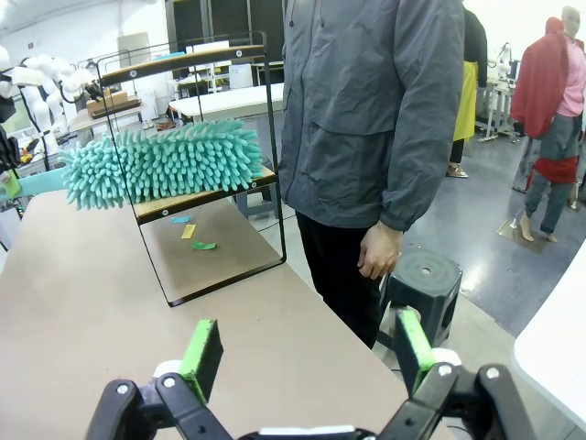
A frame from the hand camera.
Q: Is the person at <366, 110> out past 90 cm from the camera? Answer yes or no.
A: no
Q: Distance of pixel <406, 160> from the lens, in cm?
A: 48.8 cm
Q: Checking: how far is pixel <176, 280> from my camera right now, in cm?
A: 53.3 cm
